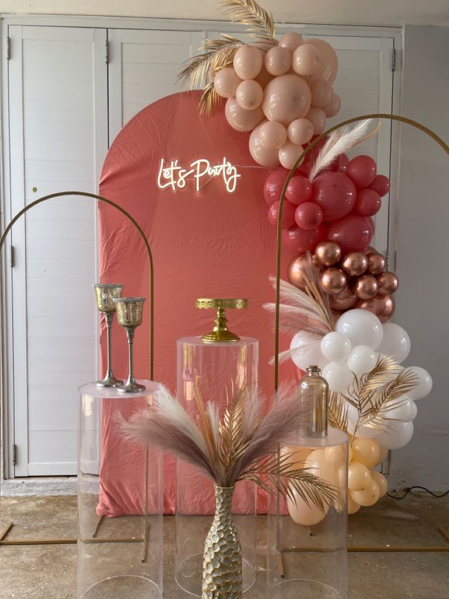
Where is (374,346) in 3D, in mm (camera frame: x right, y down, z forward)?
(661, 207, 2439)

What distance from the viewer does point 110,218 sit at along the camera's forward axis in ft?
9.20

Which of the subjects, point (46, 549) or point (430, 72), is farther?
point (430, 72)

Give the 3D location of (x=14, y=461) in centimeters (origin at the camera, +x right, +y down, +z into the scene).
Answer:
(-113, 88, 296)

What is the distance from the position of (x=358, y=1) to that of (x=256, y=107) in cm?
84

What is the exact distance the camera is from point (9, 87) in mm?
2892

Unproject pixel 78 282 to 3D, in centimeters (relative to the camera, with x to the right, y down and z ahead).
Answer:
(-78, -9, 295)

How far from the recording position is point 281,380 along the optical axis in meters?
2.84

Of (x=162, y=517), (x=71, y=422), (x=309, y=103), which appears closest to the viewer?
(x=162, y=517)

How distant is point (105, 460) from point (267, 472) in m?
0.87

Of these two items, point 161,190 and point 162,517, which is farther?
point 161,190

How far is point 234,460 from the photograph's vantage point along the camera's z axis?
5.79ft

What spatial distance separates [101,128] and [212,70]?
2.17ft

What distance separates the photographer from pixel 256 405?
179cm

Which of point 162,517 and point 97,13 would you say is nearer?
point 162,517

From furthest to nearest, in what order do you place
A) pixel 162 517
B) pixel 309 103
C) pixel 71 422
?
pixel 71 422
pixel 309 103
pixel 162 517

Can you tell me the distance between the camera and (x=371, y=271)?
257 cm

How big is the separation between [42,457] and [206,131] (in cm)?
193

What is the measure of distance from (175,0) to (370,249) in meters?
1.55

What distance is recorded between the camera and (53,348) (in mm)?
2954

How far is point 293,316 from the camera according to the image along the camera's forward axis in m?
2.62

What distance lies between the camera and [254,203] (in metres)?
2.84

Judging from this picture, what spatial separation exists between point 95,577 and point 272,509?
27.3 inches
